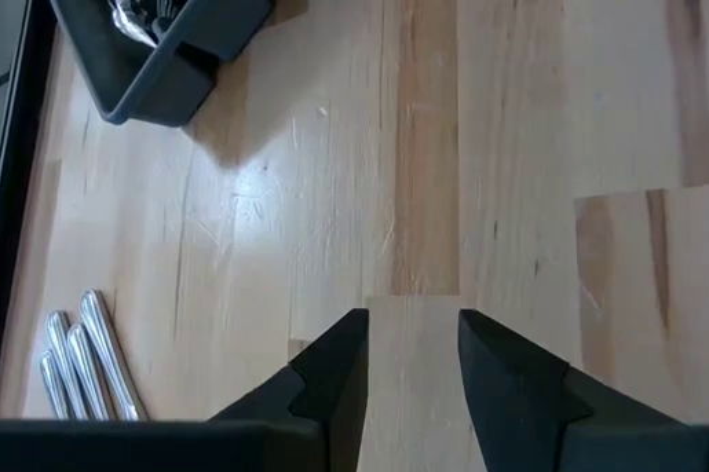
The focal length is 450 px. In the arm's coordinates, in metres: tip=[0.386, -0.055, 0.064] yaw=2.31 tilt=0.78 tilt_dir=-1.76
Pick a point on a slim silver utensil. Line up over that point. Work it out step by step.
Slim silver utensil: pixel (92, 310)
Spot straight below the gripper: (499, 341)
Offset right in the image ≈ -0.277 m
Offset up in the image ≈ 0.029 m
Image right, in the arm's axes = (cos(yaw), sin(yaw)) = (cos(2.31), sin(2.31)) = (-0.674, 0.739)
Image up, in the arm's axes = (-sin(yaw), cos(yaw)) = (-0.739, -0.674)
Move = offset right * image right + offset up * image up = -0.277 * (-0.674, 0.739) + 0.029 * (-0.739, -0.674) = (0.165, -0.224) m
Target = tip + move = (0.386, -0.055) + (0.165, -0.224) = (0.551, -0.279) m
Length of the move = sqrt(0.165^2 + (-0.224)^2) = 0.278 m
Lined up before moving (within 0.02 m)? 0.278 >= 0.02, so no
